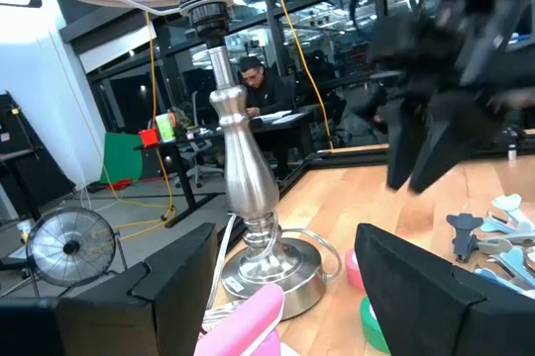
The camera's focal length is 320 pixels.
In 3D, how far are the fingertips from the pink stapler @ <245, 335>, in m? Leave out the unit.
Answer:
0.168
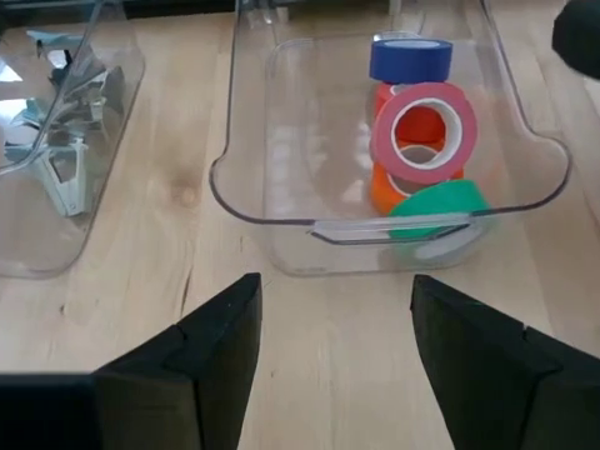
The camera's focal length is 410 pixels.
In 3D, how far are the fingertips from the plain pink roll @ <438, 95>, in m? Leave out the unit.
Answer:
0.184
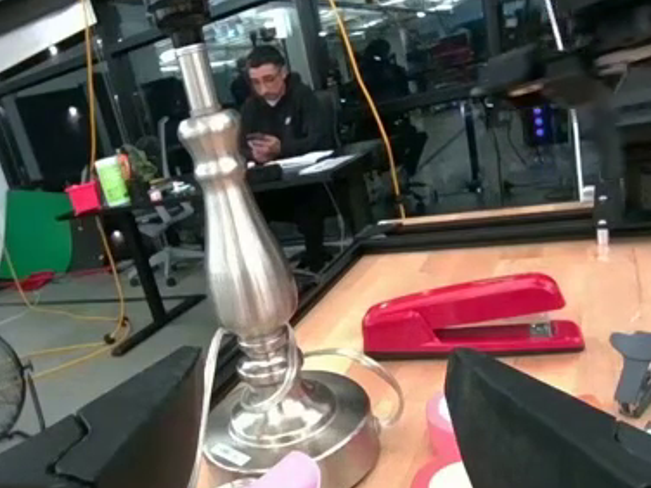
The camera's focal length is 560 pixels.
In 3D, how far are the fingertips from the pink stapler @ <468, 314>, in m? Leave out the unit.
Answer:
0.398
